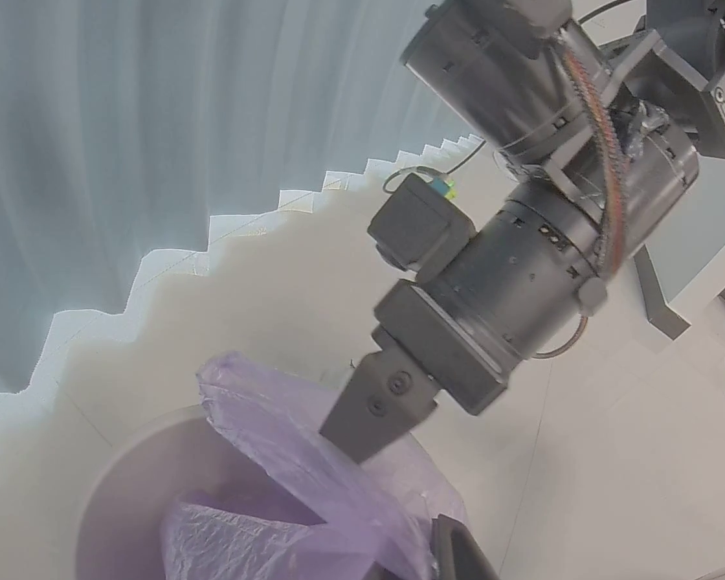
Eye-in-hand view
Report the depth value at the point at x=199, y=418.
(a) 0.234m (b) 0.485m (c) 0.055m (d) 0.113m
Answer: (a) 0.234m
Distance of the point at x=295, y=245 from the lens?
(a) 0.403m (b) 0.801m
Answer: (b) 0.801m
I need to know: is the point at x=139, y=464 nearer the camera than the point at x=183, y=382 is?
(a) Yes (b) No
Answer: (a) Yes
